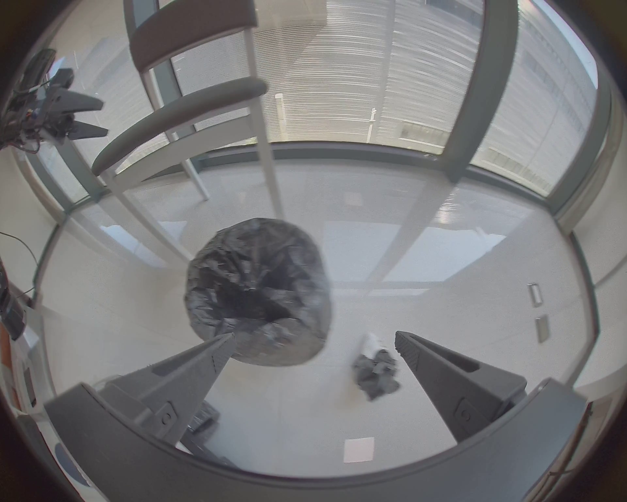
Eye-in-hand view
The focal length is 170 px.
Which is closer to the camera if you compare point [426, 170] and point [429, 324]? Point [429, 324].
Compute the depth of point [394, 317] in camera coordinates. Use cm. A rough figure will do. 43 cm.
Taking depth into account, what's the distance between point [414, 108] and point [429, 324]? Use cm. A rough figure will do. 94 cm.
how far away is point [385, 314] from the camera in this shot
Use cm. A rough figure will do. 44 cm.
Please report the distance between the lens and point [346, 271]. Use cm. A rough figure will do. 51 cm.
